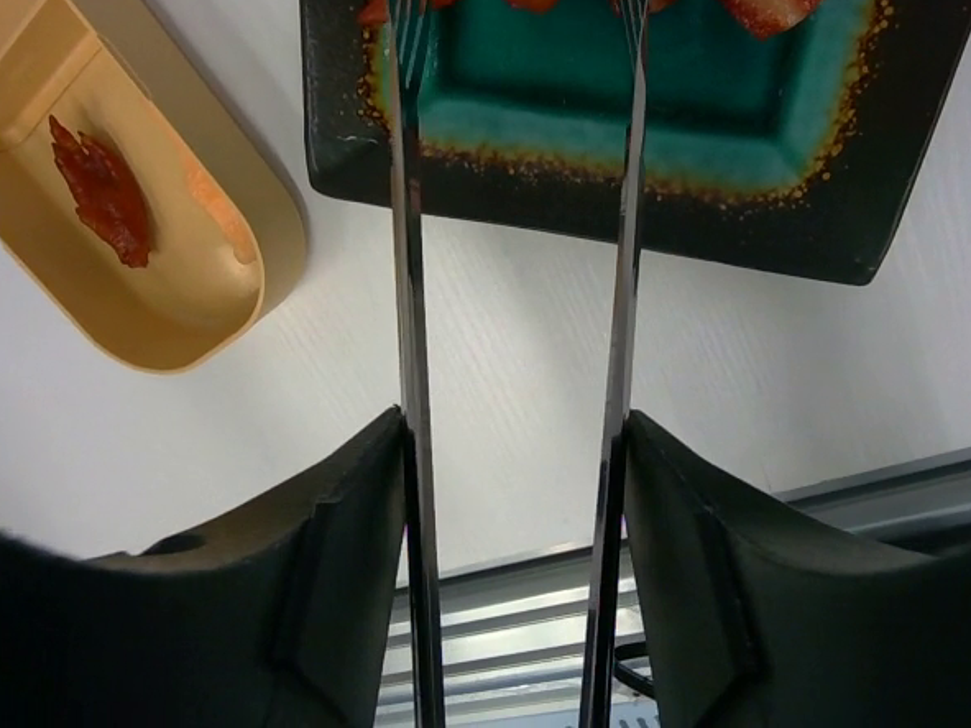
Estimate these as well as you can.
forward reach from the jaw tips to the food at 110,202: 136 millimeters
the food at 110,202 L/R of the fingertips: Left
